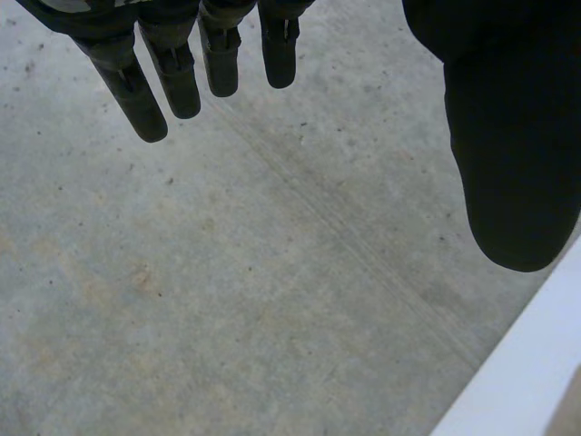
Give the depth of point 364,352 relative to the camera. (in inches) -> 18.8 in
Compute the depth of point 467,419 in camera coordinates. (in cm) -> 42.8 cm
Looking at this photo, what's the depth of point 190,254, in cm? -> 48.6 cm
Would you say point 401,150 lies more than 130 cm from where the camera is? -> no
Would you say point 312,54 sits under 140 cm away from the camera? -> yes
